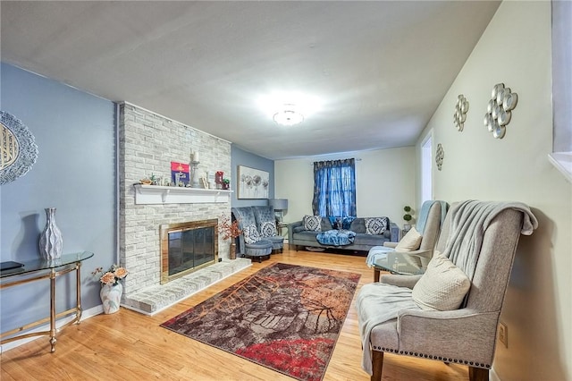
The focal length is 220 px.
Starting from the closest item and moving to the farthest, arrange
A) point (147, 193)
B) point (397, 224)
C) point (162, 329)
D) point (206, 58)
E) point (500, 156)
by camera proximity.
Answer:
1. point (500, 156)
2. point (206, 58)
3. point (162, 329)
4. point (147, 193)
5. point (397, 224)

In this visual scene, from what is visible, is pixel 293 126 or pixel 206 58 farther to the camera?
pixel 293 126

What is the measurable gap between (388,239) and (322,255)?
4.76 feet

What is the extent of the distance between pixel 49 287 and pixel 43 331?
372mm

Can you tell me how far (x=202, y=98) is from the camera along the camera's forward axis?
2527mm

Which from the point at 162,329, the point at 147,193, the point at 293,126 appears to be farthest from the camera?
the point at 293,126

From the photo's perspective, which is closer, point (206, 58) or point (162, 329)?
point (206, 58)

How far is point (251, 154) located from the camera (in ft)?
18.2

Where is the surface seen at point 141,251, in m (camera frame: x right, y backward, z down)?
(-1.83, -2.79, 0.78)

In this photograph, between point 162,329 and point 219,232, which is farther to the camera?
point 219,232

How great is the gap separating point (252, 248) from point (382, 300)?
10.3ft

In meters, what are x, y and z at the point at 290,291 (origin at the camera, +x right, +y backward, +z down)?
(0.07, -2.99, 1.37)

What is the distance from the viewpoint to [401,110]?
2928 millimetres

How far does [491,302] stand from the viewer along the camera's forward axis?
1116 millimetres

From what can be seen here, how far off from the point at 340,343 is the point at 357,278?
1638mm

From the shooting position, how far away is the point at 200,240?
3.69 metres

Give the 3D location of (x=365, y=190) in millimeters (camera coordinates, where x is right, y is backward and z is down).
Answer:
(1991, -5535, 11)

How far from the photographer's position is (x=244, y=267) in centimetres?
398

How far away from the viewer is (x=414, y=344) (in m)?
1.21

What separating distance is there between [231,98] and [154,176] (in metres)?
1.53

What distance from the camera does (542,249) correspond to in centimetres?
106

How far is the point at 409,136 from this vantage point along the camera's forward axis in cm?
422

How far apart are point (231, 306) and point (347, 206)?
387cm
